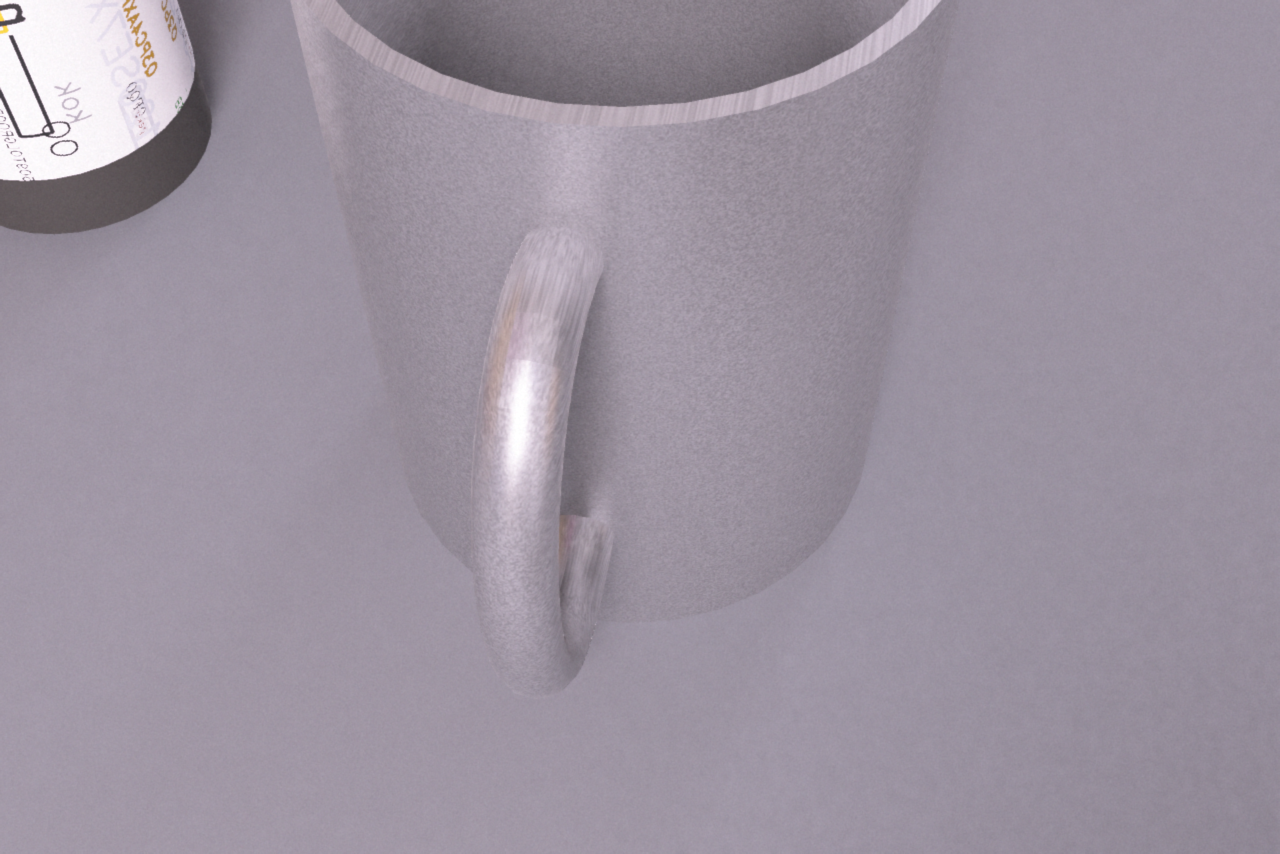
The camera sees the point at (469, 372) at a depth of 20.5 cm.
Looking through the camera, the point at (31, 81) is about 27.1 cm away.
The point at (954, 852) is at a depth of 22.9 cm.
